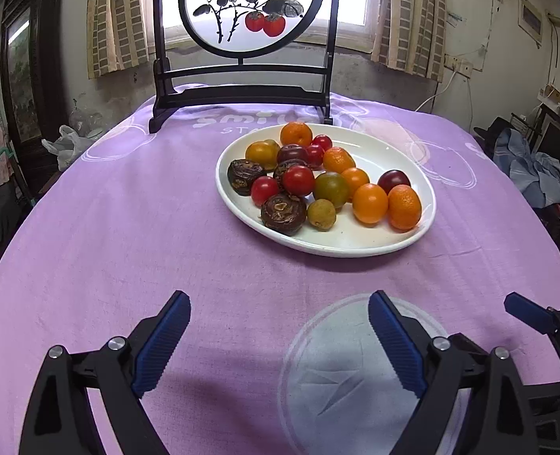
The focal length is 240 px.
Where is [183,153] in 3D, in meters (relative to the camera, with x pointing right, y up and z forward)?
(-0.142, 0.110, 0.327)

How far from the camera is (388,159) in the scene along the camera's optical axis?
313 millimetres

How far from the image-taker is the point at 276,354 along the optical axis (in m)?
0.155

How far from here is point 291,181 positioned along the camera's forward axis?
0.736 feet

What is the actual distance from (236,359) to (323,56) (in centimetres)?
111.5

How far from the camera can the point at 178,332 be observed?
3.76 inches

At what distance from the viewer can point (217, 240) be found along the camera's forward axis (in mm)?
223

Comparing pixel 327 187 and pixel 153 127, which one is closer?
pixel 327 187

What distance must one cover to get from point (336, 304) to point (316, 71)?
0.416 m

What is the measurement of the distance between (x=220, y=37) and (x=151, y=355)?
514 mm

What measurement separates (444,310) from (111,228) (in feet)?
1.148

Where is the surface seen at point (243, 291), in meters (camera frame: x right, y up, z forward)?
(-0.029, -0.052, 0.189)

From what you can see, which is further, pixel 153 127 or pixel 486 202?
pixel 153 127

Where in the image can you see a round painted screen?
(243,10)

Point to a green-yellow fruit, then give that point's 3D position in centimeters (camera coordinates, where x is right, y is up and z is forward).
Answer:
[330, 189], at (4.9, 3.7, 22.8)

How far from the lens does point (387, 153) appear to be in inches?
12.45

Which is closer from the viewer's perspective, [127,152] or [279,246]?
[279,246]

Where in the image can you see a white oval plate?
[361,246]

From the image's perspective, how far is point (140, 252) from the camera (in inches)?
8.06

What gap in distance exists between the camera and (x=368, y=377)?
0.141 meters
